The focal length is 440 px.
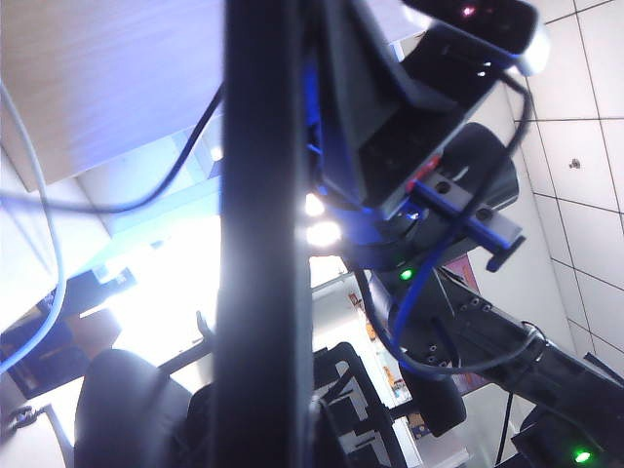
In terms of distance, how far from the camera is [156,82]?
0.432 m

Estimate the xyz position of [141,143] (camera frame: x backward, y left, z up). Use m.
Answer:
(-0.444, 0.178, 0.092)

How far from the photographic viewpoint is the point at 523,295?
4.392 m

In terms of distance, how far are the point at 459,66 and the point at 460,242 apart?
0.117 metres

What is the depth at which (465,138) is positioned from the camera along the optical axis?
0.281 meters

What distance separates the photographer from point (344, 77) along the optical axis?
15.7 cm

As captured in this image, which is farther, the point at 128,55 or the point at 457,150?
the point at 128,55

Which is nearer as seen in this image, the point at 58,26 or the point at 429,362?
the point at 429,362

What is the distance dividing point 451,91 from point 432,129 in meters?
0.026

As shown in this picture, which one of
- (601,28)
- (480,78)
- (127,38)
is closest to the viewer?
(480,78)

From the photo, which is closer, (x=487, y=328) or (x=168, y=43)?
(x=487, y=328)

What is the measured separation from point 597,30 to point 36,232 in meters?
3.604

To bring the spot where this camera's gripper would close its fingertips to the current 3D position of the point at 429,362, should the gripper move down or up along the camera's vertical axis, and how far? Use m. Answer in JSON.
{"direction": "down", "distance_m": 0.057}

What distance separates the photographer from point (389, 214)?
195mm

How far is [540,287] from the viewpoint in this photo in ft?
14.420

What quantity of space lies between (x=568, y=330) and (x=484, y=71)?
5.122 metres

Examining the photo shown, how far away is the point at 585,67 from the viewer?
3.186 metres

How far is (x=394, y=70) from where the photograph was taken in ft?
0.557

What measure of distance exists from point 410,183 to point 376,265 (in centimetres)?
11.0

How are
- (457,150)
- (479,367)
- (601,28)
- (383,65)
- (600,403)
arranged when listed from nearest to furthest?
(383,65), (457,150), (479,367), (600,403), (601,28)

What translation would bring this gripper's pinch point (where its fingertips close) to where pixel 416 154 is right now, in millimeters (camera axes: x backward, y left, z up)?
(-93, -50, 72)

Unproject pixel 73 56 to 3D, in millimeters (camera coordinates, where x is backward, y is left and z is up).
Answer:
(-415, 231, 168)

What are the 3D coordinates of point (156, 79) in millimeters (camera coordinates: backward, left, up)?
(-431, 159, 151)

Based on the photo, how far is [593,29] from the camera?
118.54 inches

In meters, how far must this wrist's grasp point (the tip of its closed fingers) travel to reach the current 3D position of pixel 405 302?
0.202

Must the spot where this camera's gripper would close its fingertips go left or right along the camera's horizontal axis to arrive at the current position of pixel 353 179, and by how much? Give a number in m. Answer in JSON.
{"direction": "right", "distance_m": 0.023}

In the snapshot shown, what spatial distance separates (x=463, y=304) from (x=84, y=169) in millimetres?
379
